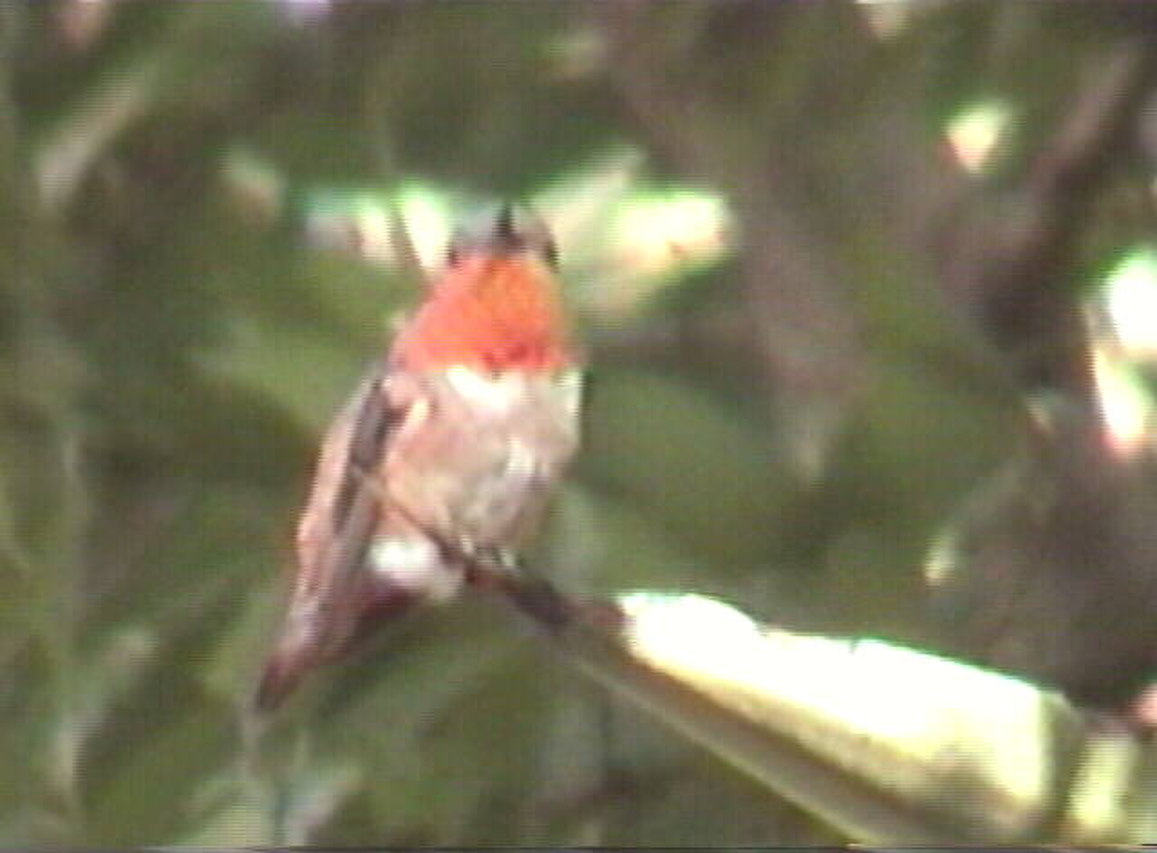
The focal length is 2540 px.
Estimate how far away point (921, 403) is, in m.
0.348
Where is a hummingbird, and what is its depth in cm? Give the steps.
Pixel: (436, 450)
Edge pixels: (263, 711), (552, 237)
Size in the image = √((552 − 263)² + (711 − 237)²) = 555 px
Actual size ≈ 7.5 cm
Depth = focal length × actual size / size in the image = 2540 × 7.5 / 555 = 34.3 cm
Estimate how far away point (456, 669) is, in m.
0.344
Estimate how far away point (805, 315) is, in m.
0.348
